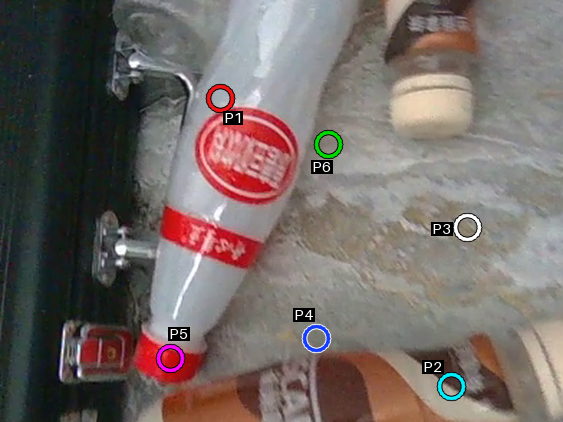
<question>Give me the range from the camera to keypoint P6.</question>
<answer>26.6 cm</answer>
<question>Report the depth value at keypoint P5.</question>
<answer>24.5 cm</answer>
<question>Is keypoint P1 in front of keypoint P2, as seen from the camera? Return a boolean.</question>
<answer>False</answer>
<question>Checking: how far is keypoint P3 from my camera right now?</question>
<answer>23.0 cm</answer>
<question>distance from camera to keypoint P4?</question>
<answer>24.6 cm</answer>
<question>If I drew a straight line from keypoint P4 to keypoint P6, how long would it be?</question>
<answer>9.0 cm</answer>
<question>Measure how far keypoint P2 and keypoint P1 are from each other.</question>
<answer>14.1 cm</answer>
